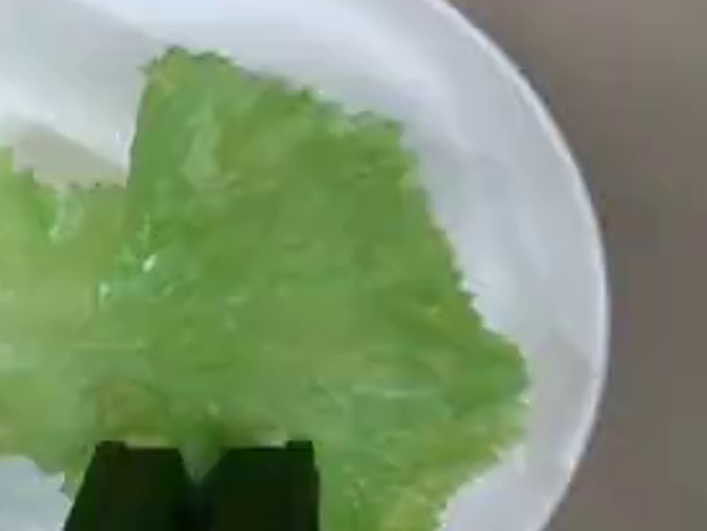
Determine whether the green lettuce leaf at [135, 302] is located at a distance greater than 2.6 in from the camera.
Yes
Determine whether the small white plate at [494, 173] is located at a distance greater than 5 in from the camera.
Yes
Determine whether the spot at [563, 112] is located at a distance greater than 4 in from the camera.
Yes
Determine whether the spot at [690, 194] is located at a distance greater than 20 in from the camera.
No
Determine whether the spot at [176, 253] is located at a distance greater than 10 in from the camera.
No
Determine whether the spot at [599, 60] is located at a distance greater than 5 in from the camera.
Yes
